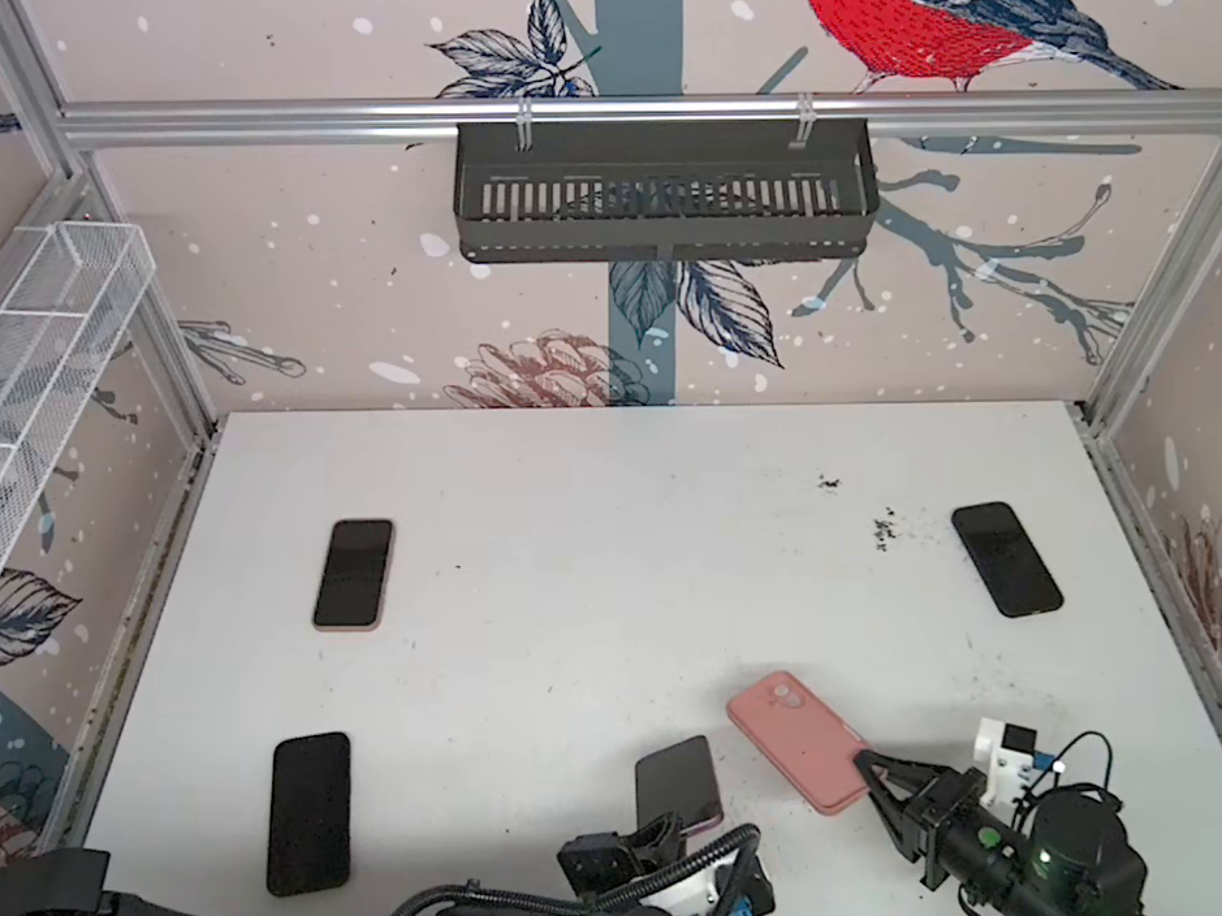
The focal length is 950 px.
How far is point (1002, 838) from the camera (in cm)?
71.3
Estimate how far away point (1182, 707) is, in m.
0.981
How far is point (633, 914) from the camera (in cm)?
55.0
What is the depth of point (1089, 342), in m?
1.223
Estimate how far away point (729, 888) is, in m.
0.849
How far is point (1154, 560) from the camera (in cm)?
116.0
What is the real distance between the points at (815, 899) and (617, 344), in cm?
69.6
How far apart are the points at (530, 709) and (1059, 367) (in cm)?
82.7
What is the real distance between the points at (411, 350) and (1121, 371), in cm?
91.7
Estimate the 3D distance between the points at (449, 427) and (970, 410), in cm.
70.2
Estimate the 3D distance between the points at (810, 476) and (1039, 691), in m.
0.361
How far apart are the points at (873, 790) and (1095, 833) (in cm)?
18.2
